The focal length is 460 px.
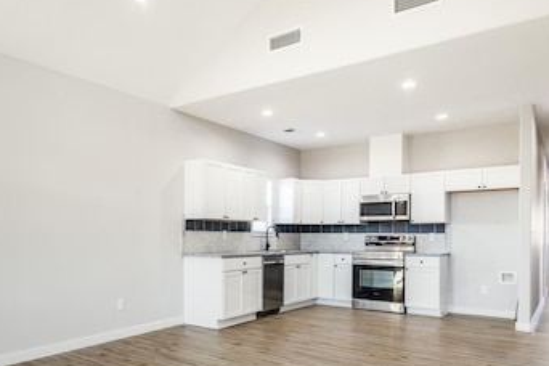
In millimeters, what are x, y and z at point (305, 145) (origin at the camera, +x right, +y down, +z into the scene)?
(483, -633, 8664)

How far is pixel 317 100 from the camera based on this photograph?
5801 mm

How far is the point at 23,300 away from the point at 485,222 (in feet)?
21.1

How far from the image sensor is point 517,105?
6396mm

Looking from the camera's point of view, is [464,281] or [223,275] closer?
[223,275]

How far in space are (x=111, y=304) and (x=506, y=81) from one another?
4723 millimetres

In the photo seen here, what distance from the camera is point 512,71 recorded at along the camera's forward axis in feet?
16.8

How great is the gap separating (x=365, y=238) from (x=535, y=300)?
8.07 ft

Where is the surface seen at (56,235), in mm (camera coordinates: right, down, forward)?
(-2157, 506, 4243)

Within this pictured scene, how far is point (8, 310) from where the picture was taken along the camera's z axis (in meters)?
3.72

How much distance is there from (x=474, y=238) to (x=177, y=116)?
15.5ft

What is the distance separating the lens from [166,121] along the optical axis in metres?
5.80

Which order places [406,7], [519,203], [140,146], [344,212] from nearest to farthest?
[406,7] < [140,146] < [519,203] < [344,212]

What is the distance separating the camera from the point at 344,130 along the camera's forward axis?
24.8 ft

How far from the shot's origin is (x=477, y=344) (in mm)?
5304

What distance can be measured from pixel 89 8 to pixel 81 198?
179cm

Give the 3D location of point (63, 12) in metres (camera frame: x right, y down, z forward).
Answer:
(-1.83, -1.47, 3.92)

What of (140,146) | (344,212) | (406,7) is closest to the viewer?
(406,7)

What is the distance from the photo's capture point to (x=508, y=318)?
7.06m

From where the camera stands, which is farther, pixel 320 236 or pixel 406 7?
pixel 320 236

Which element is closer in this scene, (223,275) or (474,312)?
(223,275)

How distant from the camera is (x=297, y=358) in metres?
4.33

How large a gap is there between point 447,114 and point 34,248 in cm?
544
